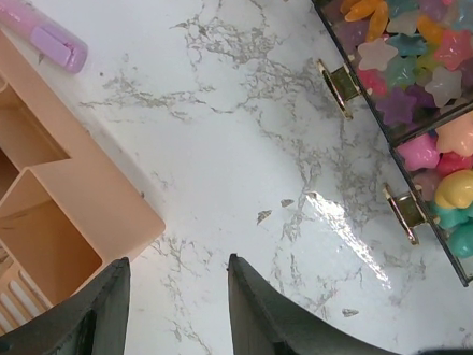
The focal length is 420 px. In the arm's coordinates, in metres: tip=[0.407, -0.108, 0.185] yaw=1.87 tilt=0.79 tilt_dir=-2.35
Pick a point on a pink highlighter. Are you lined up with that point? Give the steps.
Pink highlighter: pixel (37, 33)
Going straight down, the gripper lands at: (284, 194)
Offset right in the picture ~ -0.194 m
Offset up in the picture ~ 0.122 m
Picture right, in the arm's axes = (cos(yaw), sin(yaw)) = (cos(1.87), sin(1.87)) = (-0.295, 0.956)
Picture up, in the arm's axes = (-sin(yaw), cos(yaw)) = (-0.956, -0.295)
Move = offset right * picture right + offset up * picture up = -0.194 * (-0.295, 0.956) + 0.122 * (-0.956, -0.295) = (-0.059, -0.221) m
Target = tip + move = (0.407, -0.108) + (-0.059, -0.221) = (0.348, -0.329) m
Distance to move = sqrt((-0.059)**2 + (-0.221)**2) = 0.229 m
Lined up (within 0.02 m)? 0.229 >= 0.02, so no
